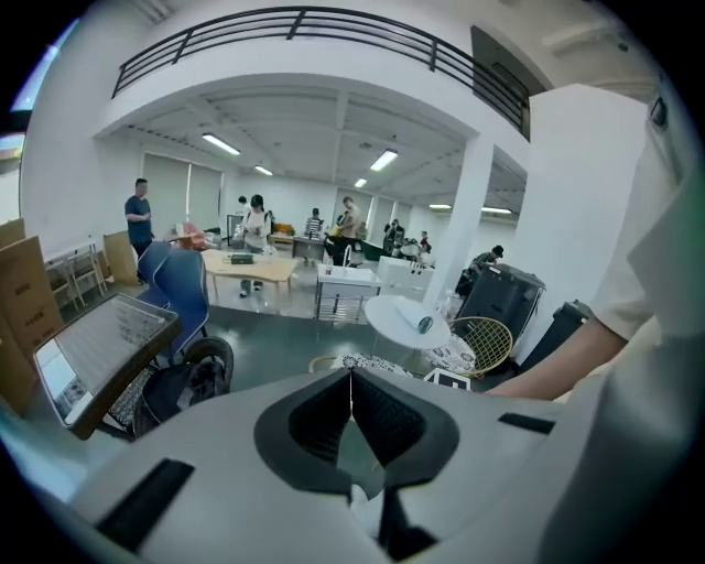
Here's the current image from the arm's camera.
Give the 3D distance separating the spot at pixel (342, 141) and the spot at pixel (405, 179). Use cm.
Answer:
Estimated: 219.0 centimeters.
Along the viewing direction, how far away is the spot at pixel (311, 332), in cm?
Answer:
About 162.0 centimeters from the camera.
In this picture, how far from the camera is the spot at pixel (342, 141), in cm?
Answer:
The depth is 263.7 centimeters.
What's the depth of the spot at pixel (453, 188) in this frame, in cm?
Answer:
About 376.5 centimeters.
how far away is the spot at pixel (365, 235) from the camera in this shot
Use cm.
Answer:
The depth is 610.0 centimeters.
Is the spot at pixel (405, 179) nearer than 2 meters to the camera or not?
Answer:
no
